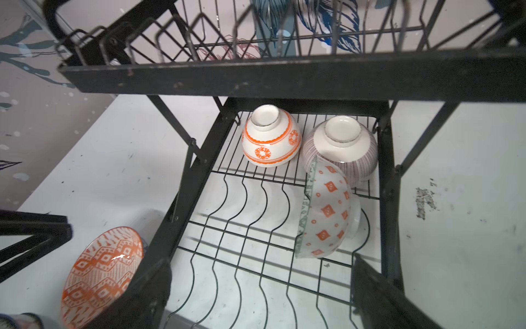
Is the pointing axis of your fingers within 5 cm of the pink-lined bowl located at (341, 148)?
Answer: No
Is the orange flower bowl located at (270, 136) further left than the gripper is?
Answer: No
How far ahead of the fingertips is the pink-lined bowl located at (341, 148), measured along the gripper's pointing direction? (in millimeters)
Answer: Approximately 165 mm
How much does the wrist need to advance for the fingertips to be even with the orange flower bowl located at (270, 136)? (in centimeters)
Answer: Approximately 21 cm
